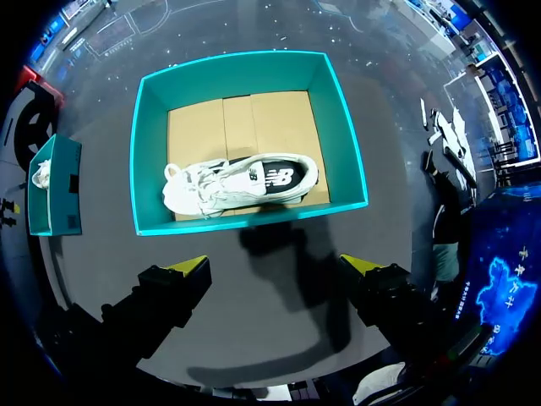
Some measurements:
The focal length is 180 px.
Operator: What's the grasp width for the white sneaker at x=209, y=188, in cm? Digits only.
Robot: 7.1
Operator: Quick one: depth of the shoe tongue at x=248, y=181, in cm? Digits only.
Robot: 27.1
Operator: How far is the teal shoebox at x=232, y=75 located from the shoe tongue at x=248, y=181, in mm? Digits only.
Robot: 230
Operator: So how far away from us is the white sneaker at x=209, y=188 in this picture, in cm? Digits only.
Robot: 28.0
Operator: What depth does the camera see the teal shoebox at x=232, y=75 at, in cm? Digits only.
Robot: 30.1
